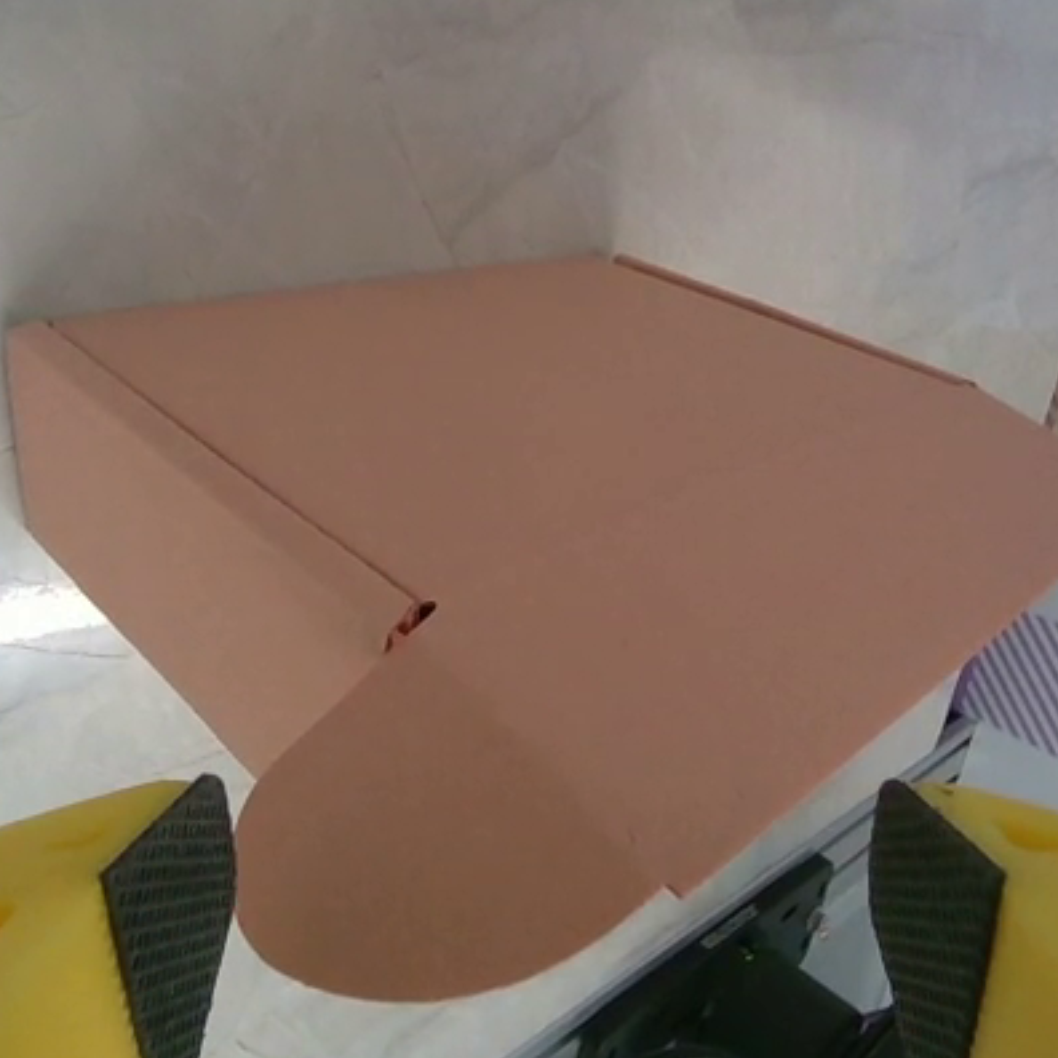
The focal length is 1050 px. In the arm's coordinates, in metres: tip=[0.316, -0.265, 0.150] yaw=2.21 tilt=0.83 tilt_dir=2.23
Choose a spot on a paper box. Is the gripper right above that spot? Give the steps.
Paper box: pixel (549, 562)
Where the gripper would land: (529, 820)
Error right in the picture ≈ 0.033 m
Error up in the picture ≈ 0.001 m
Picture right, in the arm's axes = (cos(yaw), sin(yaw)) = (cos(2.21), sin(2.21)) = (-0.597, 0.803)
Picture up, in the arm's axes = (-sin(yaw), cos(yaw)) = (-0.803, -0.597)
Move = error right × picture right + error up × picture up = 0.033 × (-0.597, 0.803) + 0.001 × (-0.803, -0.597) = (-0.021, 0.026) m
New position = tip + move = (0.316, -0.265) + (-0.021, 0.026) = (0.295, -0.239) m
Length of the move = √((-0.021)² + 0.026²) = 0.033 m
Lined up (within 0.02 m)? 0.033 ≥ 0.02, so no
